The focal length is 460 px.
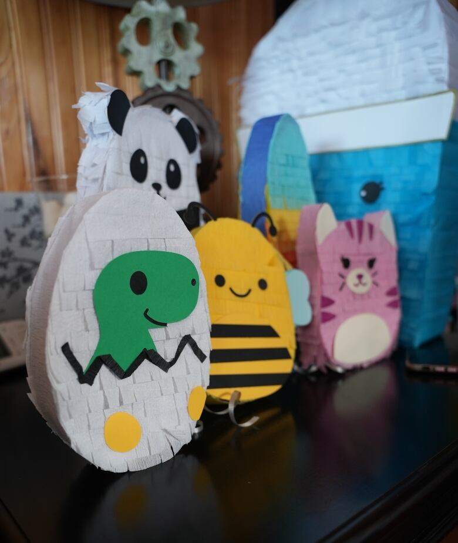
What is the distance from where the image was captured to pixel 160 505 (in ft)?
1.22

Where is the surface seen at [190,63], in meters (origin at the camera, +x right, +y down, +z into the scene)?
(-0.07, -0.37, 0.81)

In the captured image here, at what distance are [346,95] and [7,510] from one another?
761 millimetres

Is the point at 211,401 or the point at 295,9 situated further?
the point at 295,9

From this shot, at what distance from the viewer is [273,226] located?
65cm

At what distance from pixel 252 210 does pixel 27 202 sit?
416mm

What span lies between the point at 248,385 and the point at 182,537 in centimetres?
20

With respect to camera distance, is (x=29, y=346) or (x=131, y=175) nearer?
(x=29, y=346)

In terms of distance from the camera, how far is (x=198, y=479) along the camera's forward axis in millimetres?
408

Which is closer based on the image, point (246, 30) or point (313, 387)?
point (313, 387)

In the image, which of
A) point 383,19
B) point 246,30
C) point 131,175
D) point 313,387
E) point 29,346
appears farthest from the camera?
point 246,30

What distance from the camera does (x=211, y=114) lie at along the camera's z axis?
2.74 feet

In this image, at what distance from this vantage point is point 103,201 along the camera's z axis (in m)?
0.38

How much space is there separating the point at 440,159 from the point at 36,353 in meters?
0.65

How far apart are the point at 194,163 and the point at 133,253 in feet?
0.80

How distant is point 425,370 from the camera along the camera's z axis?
2.19ft

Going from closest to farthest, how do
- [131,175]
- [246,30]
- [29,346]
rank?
1. [29,346]
2. [131,175]
3. [246,30]

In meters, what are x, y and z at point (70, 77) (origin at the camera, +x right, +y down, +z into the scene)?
(-0.30, -0.37, 0.87)

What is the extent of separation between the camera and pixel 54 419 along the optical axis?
37 cm

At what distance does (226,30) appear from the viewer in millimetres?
1075

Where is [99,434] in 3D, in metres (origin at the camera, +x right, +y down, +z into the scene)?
(-0.11, 0.14, 0.39)

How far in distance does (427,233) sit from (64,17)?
753 mm

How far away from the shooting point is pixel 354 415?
53 cm
